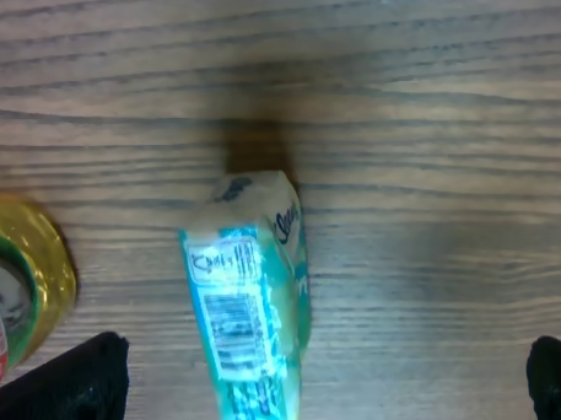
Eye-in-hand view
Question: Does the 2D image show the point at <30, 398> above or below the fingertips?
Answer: below

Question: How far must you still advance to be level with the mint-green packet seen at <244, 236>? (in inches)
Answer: 0.6

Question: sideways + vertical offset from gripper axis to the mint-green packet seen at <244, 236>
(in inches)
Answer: 0.9 left and 1.0 up

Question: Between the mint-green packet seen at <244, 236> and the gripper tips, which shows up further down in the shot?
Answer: the gripper tips

